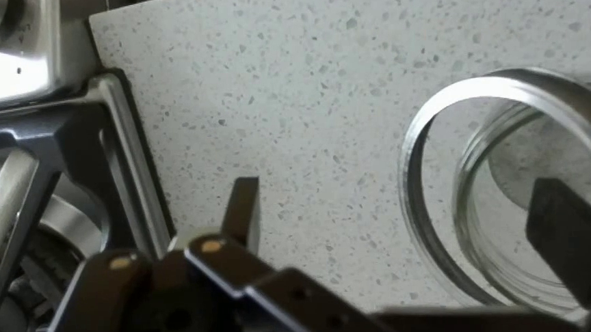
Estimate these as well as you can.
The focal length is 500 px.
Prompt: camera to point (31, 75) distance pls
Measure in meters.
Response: About 0.26 m

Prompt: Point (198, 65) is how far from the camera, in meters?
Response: About 0.26 m

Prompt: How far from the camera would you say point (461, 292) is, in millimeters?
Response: About 243 mm

